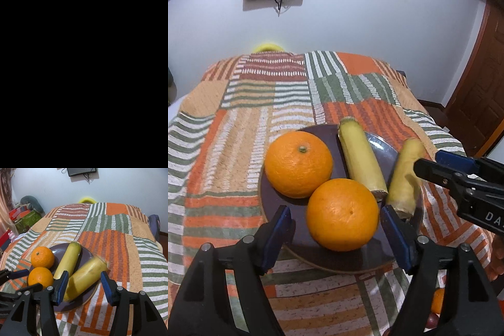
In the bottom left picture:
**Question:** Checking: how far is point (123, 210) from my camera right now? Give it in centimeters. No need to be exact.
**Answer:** Roughly 33cm from the viewpoint.

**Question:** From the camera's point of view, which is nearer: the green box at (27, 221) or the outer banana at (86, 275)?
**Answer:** The outer banana is closer to the camera.

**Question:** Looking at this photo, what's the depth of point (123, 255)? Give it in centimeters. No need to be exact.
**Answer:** 20cm from the camera.

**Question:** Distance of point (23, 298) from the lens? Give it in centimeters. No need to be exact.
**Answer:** It's 5cm away.

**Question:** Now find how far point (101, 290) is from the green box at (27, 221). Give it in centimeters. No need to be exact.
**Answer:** Close to 156cm.

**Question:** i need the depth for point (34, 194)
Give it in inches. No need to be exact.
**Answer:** I'd estimate 41in.

